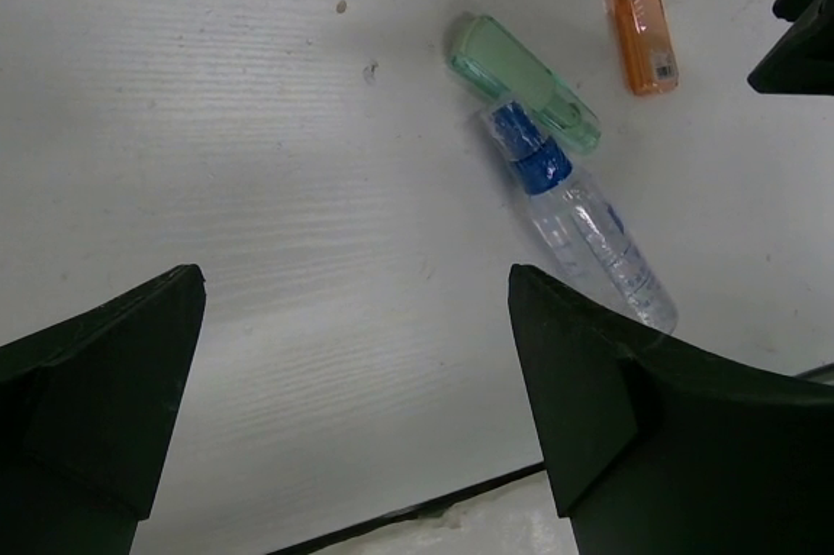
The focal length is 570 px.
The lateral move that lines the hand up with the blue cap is 7.6 centimetres right.
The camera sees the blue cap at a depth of 23.6 centimetres.
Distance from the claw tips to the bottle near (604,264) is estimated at 14.0 centimetres.
